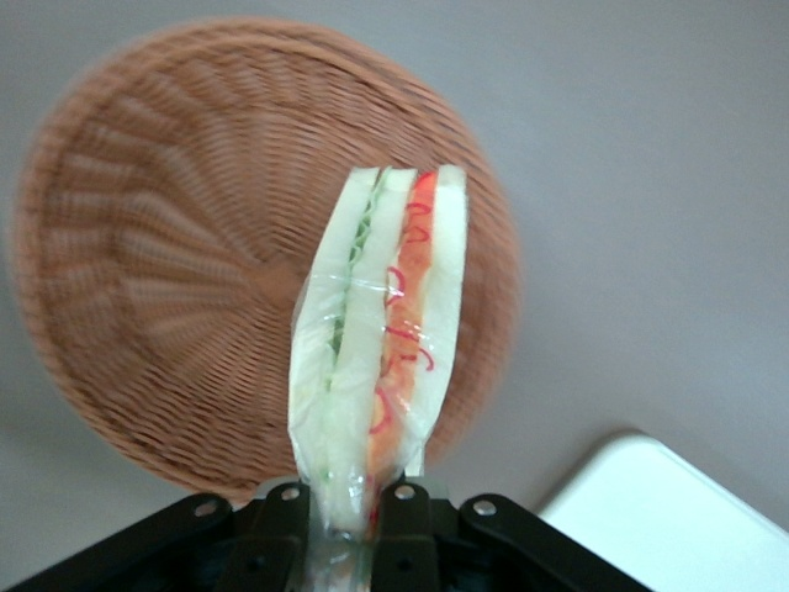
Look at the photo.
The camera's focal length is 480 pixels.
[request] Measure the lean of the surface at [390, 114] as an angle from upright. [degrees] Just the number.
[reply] 27
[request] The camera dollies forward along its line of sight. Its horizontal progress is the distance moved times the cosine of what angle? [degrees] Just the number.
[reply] 74
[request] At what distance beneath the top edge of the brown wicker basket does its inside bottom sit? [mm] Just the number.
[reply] 50
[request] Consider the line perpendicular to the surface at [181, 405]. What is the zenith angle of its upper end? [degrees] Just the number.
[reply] 53
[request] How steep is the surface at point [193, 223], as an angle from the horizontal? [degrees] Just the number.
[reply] 1
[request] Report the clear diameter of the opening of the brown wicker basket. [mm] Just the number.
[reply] 268
